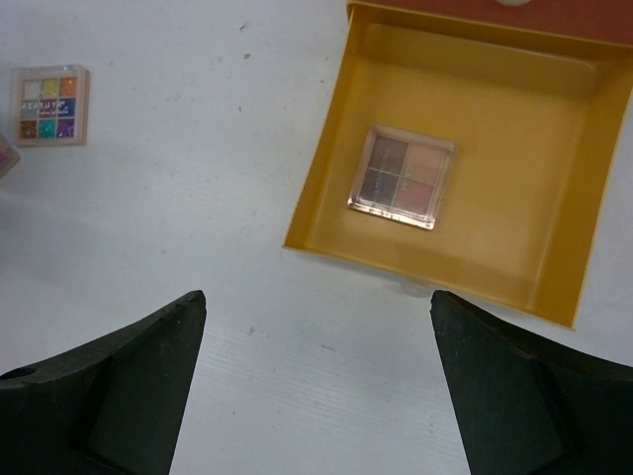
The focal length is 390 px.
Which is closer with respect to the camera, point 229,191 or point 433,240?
point 433,240

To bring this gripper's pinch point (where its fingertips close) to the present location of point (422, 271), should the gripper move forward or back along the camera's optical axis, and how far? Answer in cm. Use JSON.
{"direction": "forward", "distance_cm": 14.8}

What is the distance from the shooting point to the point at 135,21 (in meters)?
0.349

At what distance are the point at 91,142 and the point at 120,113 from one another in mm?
37

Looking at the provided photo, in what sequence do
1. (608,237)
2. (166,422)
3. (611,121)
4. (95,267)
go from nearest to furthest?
(166,422) < (611,121) < (608,237) < (95,267)

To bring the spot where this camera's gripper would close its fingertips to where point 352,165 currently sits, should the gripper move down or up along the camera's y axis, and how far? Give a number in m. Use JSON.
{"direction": "up", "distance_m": 0.083}

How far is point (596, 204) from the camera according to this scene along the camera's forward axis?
0.770 feet

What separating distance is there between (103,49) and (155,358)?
14.03 inches

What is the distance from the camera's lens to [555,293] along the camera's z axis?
10.14 inches

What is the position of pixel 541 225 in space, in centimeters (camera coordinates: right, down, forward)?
(16.3, -1.1, 28.6)

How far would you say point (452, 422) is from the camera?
0.939 feet

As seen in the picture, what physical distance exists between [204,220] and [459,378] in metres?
0.256

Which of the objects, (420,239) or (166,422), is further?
(420,239)

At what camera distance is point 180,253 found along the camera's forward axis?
326 millimetres

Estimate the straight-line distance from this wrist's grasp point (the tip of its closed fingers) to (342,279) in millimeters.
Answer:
158

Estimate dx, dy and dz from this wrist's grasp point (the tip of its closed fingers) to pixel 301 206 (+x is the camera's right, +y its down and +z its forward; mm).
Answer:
(-12, -47, 120)

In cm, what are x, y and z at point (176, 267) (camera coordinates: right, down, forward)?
(-12.2, 2.3, 32.6)

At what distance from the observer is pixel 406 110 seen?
0.307 metres

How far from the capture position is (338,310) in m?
0.304

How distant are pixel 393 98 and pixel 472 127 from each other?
65 millimetres

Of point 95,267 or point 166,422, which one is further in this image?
point 95,267

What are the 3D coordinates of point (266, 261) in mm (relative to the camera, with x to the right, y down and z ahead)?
(-44, 17, 316)

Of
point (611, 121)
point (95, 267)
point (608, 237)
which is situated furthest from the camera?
point (95, 267)

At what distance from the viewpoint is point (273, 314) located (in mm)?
312

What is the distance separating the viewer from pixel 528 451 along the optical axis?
0.081 metres

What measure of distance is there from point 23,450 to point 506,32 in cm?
31.7

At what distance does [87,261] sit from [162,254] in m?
0.071
